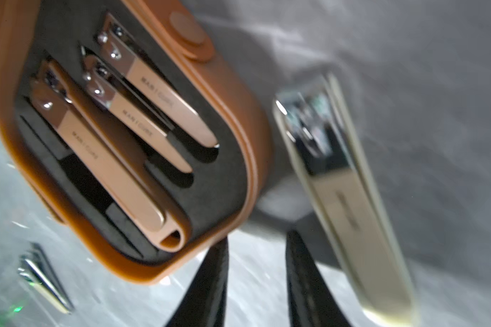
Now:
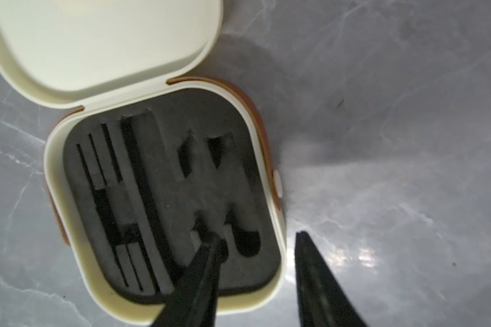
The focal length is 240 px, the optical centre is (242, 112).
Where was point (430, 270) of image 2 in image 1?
out of view
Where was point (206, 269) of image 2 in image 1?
on the gripper
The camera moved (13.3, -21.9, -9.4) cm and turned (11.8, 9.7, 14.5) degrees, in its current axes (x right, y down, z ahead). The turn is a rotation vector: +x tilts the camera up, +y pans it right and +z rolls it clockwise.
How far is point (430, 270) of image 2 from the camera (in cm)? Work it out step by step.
Match in image 1: out of view, so can't triangulate
Depth ~ 12.3 cm
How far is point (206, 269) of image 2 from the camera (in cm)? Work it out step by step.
Match in image 1: it moves with the camera, so can't triangulate
Depth ~ 8.2 cm
